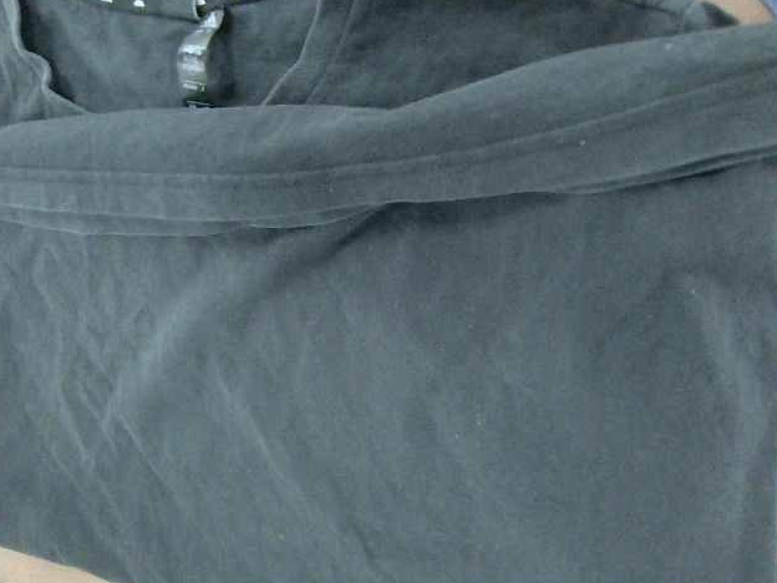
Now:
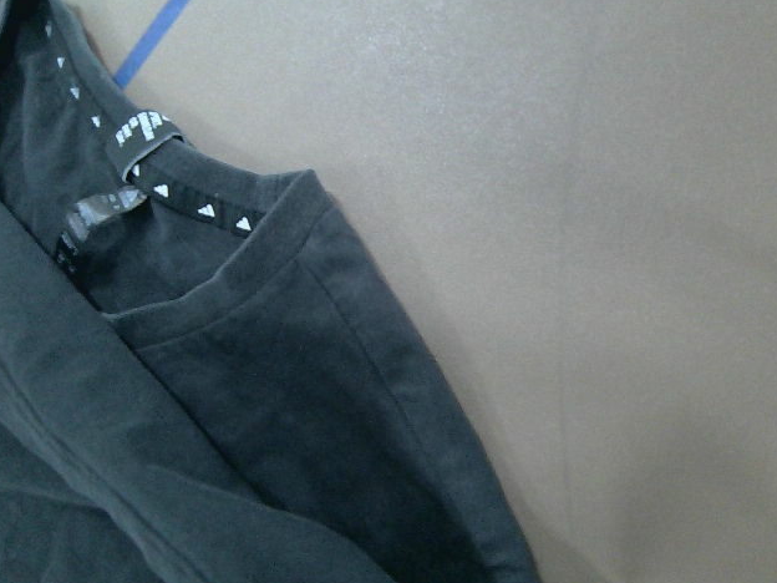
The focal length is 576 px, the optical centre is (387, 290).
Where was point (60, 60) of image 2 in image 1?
out of view
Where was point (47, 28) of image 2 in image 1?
out of view
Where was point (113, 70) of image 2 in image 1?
out of view
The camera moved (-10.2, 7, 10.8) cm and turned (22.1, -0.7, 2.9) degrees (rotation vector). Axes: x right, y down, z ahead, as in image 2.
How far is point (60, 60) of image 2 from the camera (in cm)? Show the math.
Match in image 1: out of view, so can't triangulate
Depth by eye: about 25.7 cm
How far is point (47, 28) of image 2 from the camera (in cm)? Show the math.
Match in image 1: out of view, so can't triangulate
Depth by eye: about 26.5 cm
